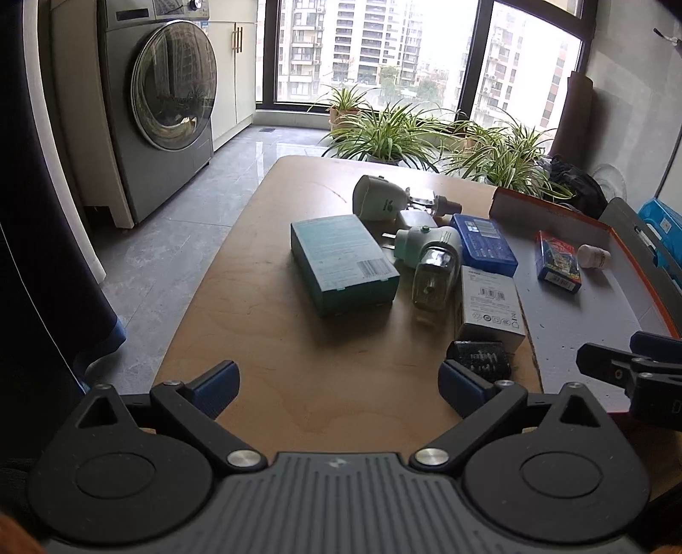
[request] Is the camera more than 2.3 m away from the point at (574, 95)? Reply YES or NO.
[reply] NO.
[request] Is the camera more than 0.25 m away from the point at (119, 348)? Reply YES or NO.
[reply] YES.
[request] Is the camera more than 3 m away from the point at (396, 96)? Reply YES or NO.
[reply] NO.
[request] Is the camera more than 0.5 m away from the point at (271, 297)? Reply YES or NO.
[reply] NO.
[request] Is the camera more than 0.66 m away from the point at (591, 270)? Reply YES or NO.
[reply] NO.
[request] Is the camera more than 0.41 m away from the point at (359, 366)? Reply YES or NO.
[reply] NO.
